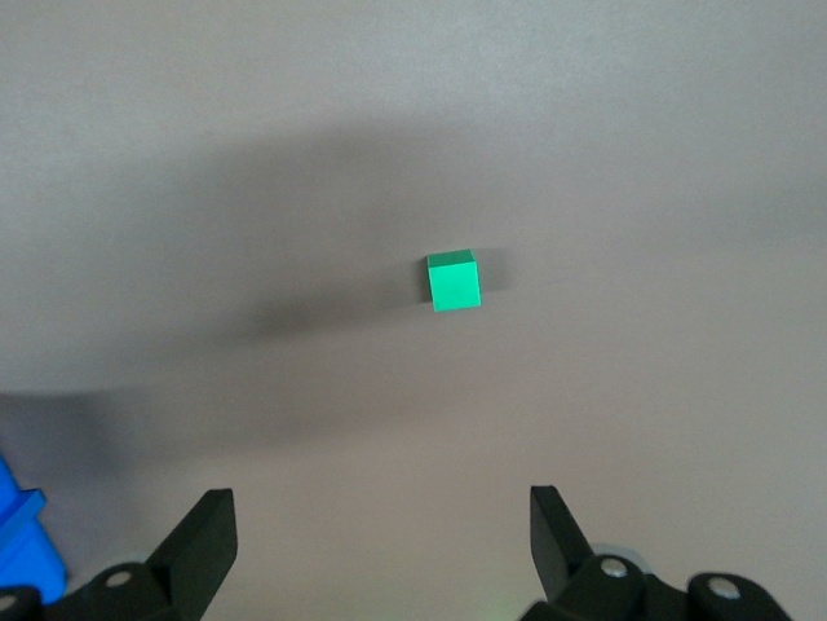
Q1. Judging by the image, how wide do you think the green cube is (m)?
A1. 0.036

